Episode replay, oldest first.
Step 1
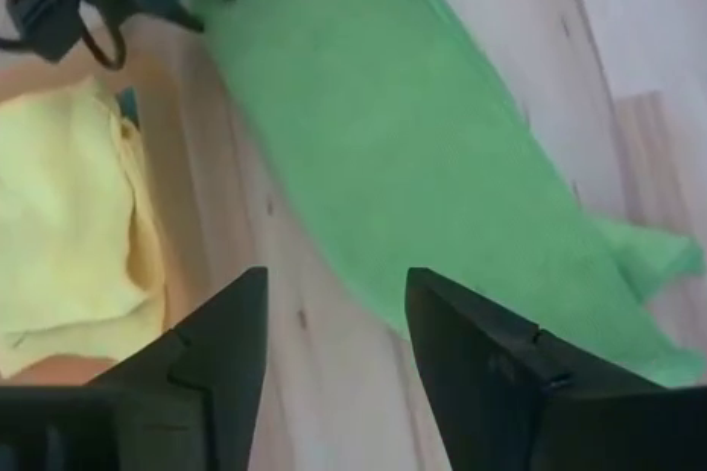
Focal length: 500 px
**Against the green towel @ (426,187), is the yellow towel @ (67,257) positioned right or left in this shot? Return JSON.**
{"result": "left"}

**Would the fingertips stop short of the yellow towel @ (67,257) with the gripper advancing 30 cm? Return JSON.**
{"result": false}

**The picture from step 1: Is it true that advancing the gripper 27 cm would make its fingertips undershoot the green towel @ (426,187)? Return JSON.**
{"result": false}

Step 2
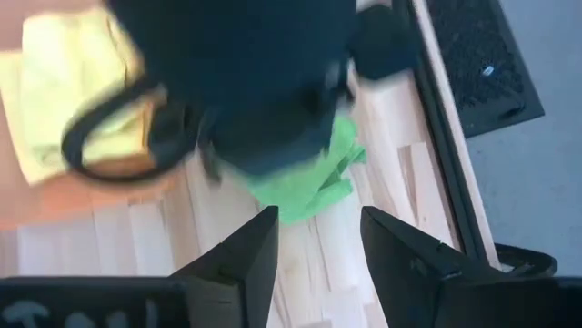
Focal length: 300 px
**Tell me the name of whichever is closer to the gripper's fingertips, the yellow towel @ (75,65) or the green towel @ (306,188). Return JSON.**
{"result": "green towel"}

